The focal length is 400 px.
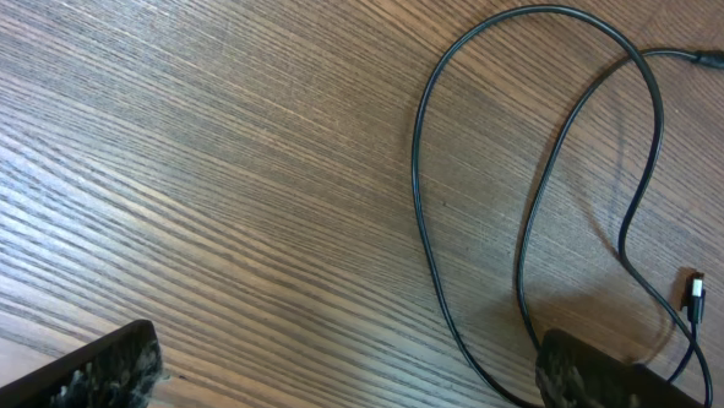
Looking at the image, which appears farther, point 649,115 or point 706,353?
point 706,353

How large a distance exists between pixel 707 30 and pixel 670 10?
0.085 ft

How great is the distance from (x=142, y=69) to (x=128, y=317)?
0.426 feet

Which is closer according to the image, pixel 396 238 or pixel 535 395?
pixel 396 238

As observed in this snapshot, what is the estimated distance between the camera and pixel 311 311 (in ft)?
0.744

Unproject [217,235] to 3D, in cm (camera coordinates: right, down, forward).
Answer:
(-7.4, 1.6, 20.2)

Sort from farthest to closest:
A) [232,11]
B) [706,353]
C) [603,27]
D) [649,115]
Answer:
[706,353] → [649,115] → [603,27] → [232,11]

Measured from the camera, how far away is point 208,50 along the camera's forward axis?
173 mm

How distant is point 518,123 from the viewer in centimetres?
20.9

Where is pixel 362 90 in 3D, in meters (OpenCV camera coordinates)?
(0.000, -0.054, 0.190)

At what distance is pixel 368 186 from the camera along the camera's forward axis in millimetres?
207

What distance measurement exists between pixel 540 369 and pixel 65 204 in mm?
208

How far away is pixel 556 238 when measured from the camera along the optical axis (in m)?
0.237

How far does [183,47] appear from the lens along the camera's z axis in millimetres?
171

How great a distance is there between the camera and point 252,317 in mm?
222

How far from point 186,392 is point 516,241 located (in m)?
0.214

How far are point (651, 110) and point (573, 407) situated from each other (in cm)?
20.0

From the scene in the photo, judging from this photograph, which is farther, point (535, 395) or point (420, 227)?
point (535, 395)

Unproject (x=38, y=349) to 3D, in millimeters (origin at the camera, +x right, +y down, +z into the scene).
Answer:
(-174, 78, 207)

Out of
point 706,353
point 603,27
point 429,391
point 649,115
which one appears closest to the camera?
point 603,27

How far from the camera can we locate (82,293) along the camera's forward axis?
20.1cm

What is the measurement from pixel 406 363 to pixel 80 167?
210 mm

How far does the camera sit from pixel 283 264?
0.213 meters
